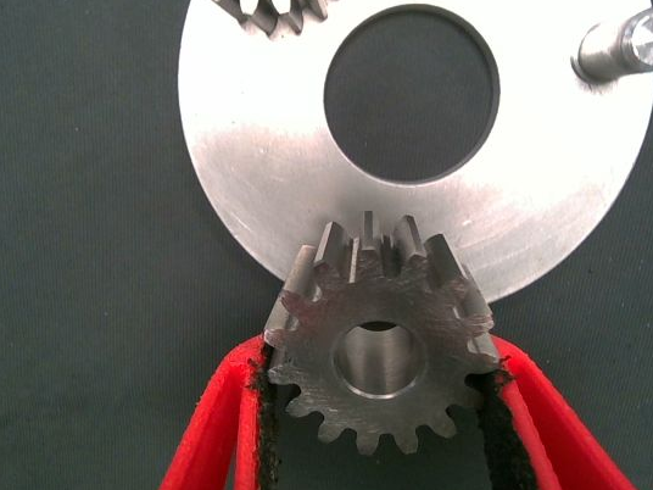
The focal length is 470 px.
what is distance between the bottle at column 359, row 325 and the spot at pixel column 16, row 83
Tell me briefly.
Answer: This image doesn't seem to have a bottle in it.
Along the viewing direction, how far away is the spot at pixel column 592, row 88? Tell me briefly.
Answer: 131 millimeters.
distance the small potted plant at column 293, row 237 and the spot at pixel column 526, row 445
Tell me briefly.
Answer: This image doesn't seem to have a small potted plant in it.
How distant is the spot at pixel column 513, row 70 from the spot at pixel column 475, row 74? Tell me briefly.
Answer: The distance is about 11 millimeters.
